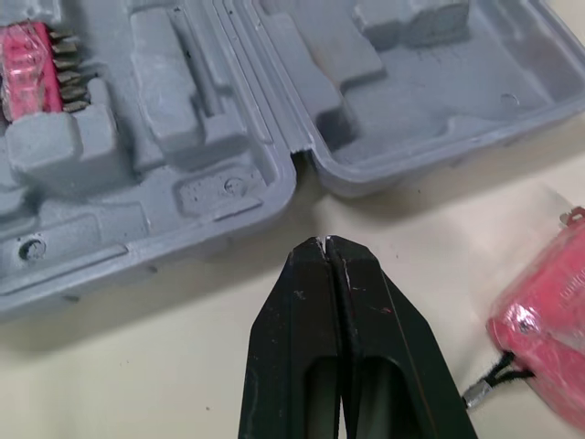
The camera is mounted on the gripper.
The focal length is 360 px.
i need the depth for the spot at pixel column 110, row 208
Report lengths in mm. Roughly is fine. Say it as you would aloud.
one hundred twenty-four millimetres
how far away is the spot at pixel column 190, row 407 from the camera in this shot
Report lengths in mm. Roughly is fine. Say it as you would aloud.
one hundred six millimetres
Does the spot at pixel column 235, row 227 or the spot at pixel column 114, row 110 sit farther from the camera?
the spot at pixel column 114, row 110
Which one's further back, the spot at pixel column 229, row 184 or the spot at pixel column 356, row 305?
the spot at pixel column 229, row 184
Roughly how far is the spot at pixel column 110, row 208 from the spot at pixel column 190, row 407 in the actual scene? Report lengths in mm. Roughly is fine. Say it as you would aloud.
seventy-one millimetres
the depth at the spot at pixel column 473, row 408? Report lengths in mm. Roughly is fine. Say it as you would aloud.
one hundred thirteen millimetres
